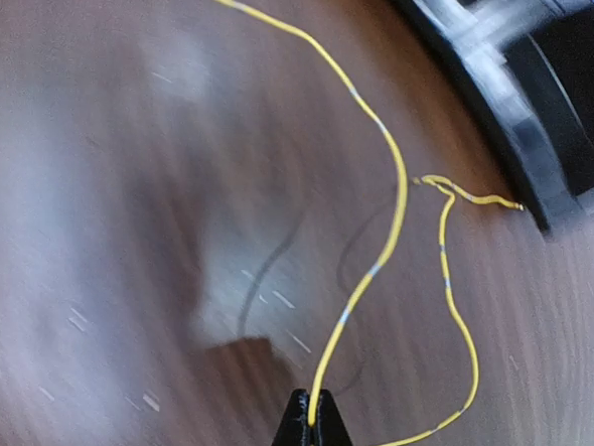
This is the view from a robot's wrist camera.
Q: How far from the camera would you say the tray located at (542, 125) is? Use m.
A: Maybe 0.151 m.
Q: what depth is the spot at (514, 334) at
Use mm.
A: That's 181 mm.
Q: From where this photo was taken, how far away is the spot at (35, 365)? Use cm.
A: The depth is 11.0 cm.
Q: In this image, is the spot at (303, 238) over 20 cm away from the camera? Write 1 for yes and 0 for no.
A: 0
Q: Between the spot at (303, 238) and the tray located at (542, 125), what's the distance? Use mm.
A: I'd say 147 mm.
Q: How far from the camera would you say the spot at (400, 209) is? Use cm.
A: Roughly 16.6 cm.
